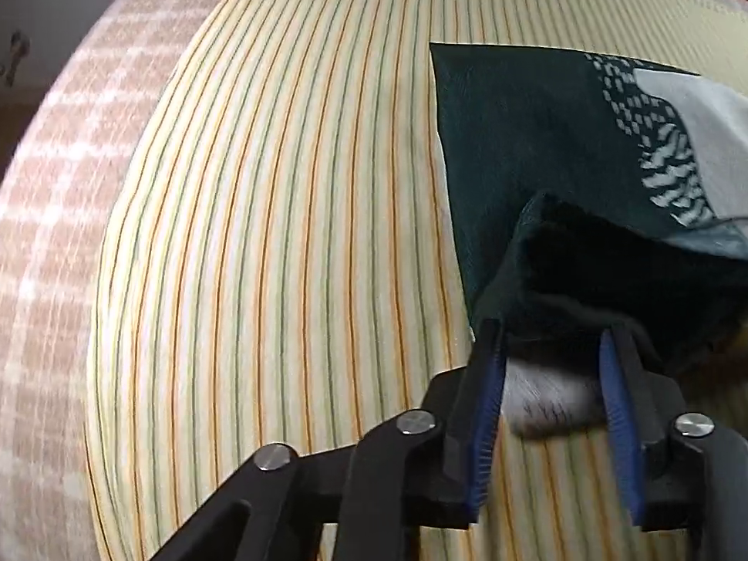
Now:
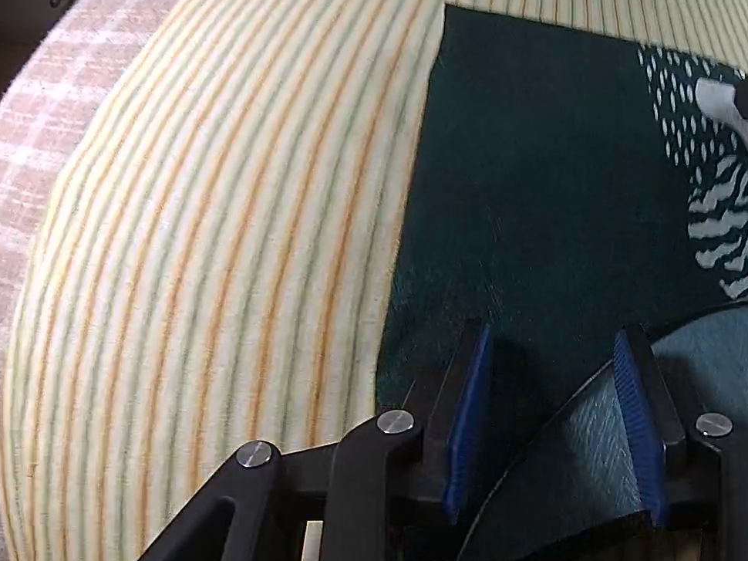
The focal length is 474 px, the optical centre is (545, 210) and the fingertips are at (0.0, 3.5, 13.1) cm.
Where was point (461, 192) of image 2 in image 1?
[477, 197]
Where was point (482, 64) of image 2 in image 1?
[468, 90]
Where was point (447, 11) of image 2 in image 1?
[431, 47]
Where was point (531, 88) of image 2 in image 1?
[509, 100]
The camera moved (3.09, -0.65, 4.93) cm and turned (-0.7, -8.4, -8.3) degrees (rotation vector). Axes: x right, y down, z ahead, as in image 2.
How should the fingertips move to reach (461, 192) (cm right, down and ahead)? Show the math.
Match in image 1: (477, 197)
Lens distortion: small
Corrected for the turn = (477, 197) rotated by (0.7, 8.4, 8.3) degrees = (550, 187)
Shift in x = 550 − 461 = 89 px
Pixels from centre = 550 − 545 = 5 px
Depth = (focal length × move right − pixels from centre × move ahead) / shift = (474 × 3.09 − 5 × 4.93) / 89 = (1464.66 − 24.65) / 89 = 1440.01 / 89 = 16.2 cm
Right of the camera = (x − centre x) × depth / focal length = (461 − 545) × 16.2 / 474 = -2.9 cm
Down from the camera = (y − centre y) × depth / focal length = (192 − 210) × 16.2 / 474 = -0.6 cm
Offset = (right, down, depth) − fingertips = (-2.9, -0.6, 16.2) − (0.0, 3.5, 13.1) = (-2.9, -4.1, 3.1) cm
If I closed now, would that point be between the fingertips? no
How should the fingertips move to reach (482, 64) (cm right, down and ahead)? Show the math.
Match in image 1: (468, 90)
Lens distortion: small
Corrected for the turn = (468, 90) rotated by (0.7, 8.4, 8.3) degrees = (556, 80)
Shift in x = 556 − 482 = 74 px
Pixels from centre = 556 − 545 = 11 px
Depth = (focal length × move right − pixels from centre × move ahead) / shift = (474 × 3.09 − 11 × 4.93) / 74 = (1464.66 − 54.23) / 74 = 1410.43 / 74 = 19.1 cm
Right of the camera ≈ -2.6 cm
Down from the camera ≈ -6.1 cm
Offset = (right, down, depth) − fingertips = (-2.6, -6.1, 19.1) − (0.0, 3.5, 13.1) = (-2.6, -9.6, 6.0) cm
If I closed now, would that point be between the fingertips? no
